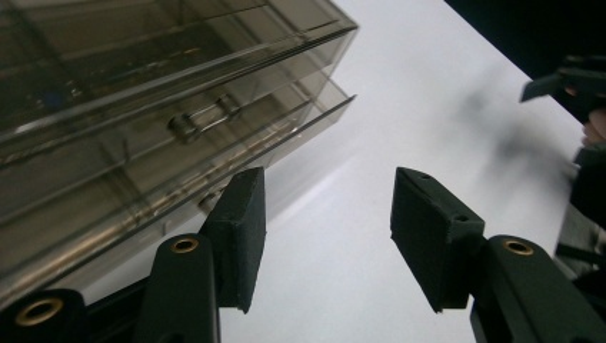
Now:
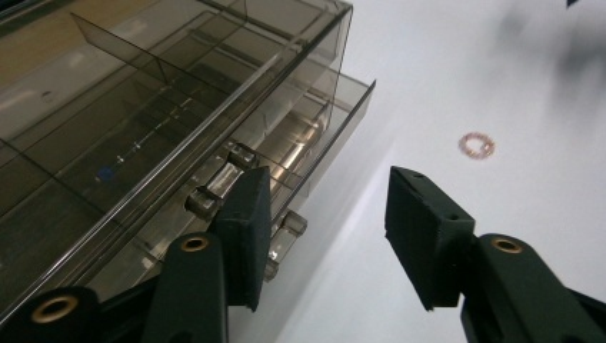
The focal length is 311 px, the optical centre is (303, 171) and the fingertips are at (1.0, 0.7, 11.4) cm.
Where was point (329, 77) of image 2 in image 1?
[318, 79]
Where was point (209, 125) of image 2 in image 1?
[207, 68]
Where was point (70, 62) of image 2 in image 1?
out of view
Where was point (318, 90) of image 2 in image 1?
[304, 86]
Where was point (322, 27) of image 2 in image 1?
[327, 33]
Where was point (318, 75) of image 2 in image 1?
[309, 72]
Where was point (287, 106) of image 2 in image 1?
[272, 88]
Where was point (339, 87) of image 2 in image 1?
[323, 91]
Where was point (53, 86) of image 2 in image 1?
out of view
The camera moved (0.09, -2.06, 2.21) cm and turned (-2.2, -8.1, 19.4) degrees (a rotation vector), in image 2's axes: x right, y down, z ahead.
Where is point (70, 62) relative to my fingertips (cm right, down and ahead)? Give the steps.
Match in image 1: out of view, so can't triangulate
Depth ~ 17.5 cm
Right of the camera = (x - centre x) * depth / focal length = (70 - 303) * 17.5 / 311 = -13.1 cm
Down from the camera = (y - centre y) * depth / focal length = (62 - 171) * 17.5 / 311 = -6.1 cm
From the fingertips = (right, down, depth) - fingertips = (-13.1, -6.1, 17.5) - (1.0, 0.7, 11.4) = (-14.1, -6.8, 6.1) cm
Between the fingers? no
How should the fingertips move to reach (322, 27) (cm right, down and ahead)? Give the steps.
Match in image 1: (327, 33)
Lens distortion: small, but the parallax is too slight for a reliable depth
Depth ~ 15.4 cm
Right of the camera = (x - centre x) * depth / focal length = (322 - 303) * 15.4 / 311 = 0.9 cm
Down from the camera = (y - centre y) * depth / focal length = (27 - 171) * 15.4 / 311 = -7.1 cm
From the fingertips = (right, down, depth) - fingertips = (0.9, -7.1, 15.4) - (1.0, 0.7, 11.4) = (-0.1, -7.8, 4.0) cm
Between the fingers? no
